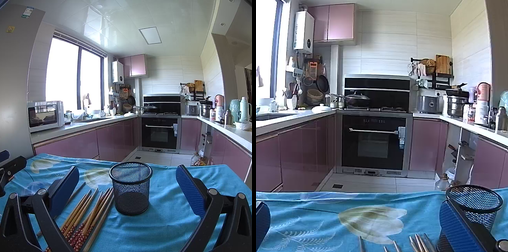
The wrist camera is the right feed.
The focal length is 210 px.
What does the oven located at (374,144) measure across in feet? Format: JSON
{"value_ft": 3.0}
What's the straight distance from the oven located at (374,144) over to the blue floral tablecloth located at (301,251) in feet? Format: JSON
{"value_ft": 7.6}
